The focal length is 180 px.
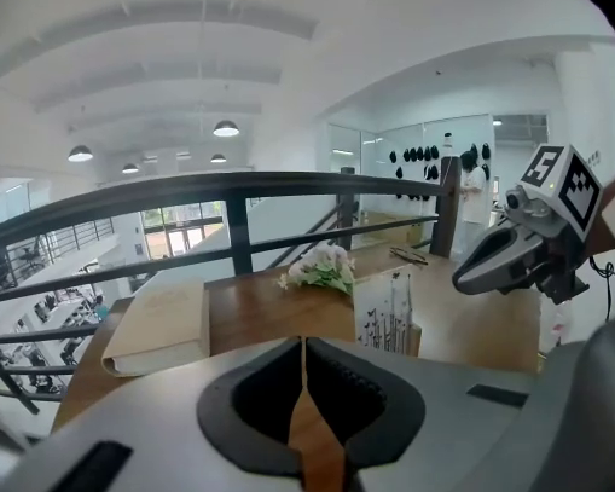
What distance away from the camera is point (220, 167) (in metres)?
5.72

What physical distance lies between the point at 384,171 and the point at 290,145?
7.095ft

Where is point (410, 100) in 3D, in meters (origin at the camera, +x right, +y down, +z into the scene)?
(2.004, -2.814, 2.751)

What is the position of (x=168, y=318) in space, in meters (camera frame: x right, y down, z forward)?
(-0.224, 0.117, 0.240)

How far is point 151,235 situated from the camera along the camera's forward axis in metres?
5.62

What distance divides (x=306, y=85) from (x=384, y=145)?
2.13 meters

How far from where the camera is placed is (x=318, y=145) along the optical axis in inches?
124.21

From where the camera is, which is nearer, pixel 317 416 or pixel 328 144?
pixel 317 416

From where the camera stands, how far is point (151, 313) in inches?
9.72

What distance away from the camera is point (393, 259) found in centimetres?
59.2

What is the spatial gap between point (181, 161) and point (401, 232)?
664.6cm

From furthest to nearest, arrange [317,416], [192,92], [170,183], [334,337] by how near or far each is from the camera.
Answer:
1. [192,92]
2. [170,183]
3. [334,337]
4. [317,416]

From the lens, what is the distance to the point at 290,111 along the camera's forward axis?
3.14 meters

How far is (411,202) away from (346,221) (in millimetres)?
1872

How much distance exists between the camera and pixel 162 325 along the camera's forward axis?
0.22 meters

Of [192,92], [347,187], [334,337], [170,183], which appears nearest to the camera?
[334,337]

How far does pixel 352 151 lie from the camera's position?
12.454 ft

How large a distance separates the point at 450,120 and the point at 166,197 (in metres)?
4.07

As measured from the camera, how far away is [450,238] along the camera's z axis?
4.567 ft

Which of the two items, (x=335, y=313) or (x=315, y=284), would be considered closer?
(x=335, y=313)

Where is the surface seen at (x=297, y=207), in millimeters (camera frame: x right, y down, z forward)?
(-119, -482, 2243)

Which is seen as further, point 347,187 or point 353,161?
point 353,161

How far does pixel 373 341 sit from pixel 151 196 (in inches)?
22.30
